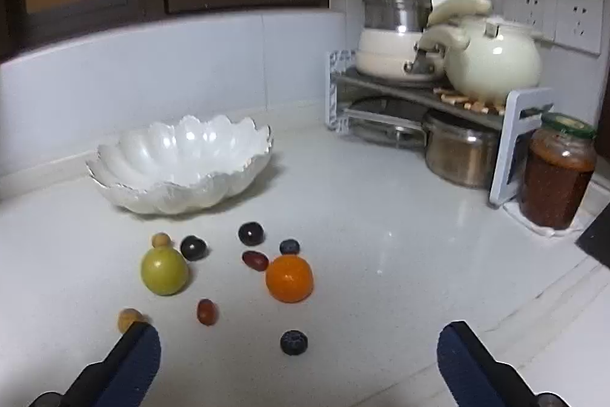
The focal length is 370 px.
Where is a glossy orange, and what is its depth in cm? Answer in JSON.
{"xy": [288, 274], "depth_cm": 33.5}
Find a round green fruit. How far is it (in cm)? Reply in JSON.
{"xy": [163, 265], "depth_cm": 33.9}
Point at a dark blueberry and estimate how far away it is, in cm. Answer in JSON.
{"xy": [291, 343], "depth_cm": 28.8}
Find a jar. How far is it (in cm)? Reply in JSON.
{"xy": [560, 162], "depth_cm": 38.1}
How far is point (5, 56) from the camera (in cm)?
47.9
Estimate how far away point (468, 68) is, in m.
0.465
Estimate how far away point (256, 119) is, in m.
0.736
